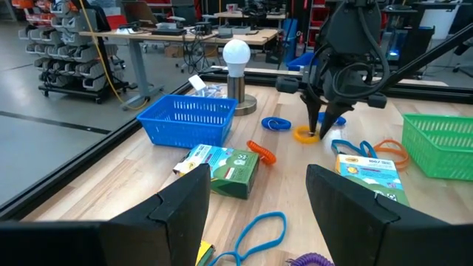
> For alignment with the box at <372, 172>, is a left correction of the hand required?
no
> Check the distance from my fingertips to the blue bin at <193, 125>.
Looks like 280 mm.
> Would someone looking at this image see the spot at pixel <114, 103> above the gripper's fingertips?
Yes.
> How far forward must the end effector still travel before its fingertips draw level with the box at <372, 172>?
Roughly 181 mm.
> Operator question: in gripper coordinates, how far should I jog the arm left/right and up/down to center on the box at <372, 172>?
Move the gripper 165 mm right and 97 mm down.
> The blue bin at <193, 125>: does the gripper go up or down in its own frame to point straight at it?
Move down.
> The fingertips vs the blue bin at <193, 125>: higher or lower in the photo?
The fingertips are lower in the photo.
